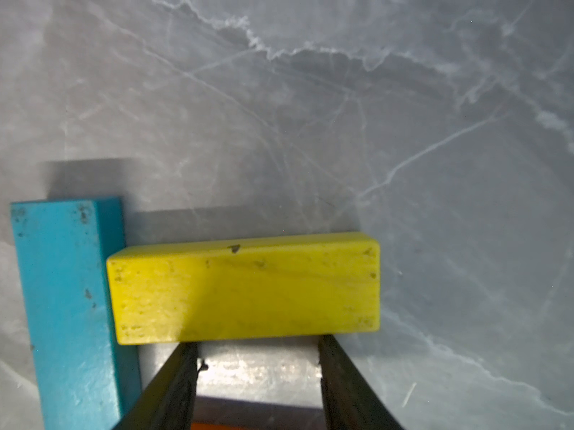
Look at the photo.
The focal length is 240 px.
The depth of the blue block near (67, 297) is 74 millimeters.
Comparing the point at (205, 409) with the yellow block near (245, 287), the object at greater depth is the point at (205, 409).
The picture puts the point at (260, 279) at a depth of 80 millimeters.
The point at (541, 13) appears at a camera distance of 93 millimeters.
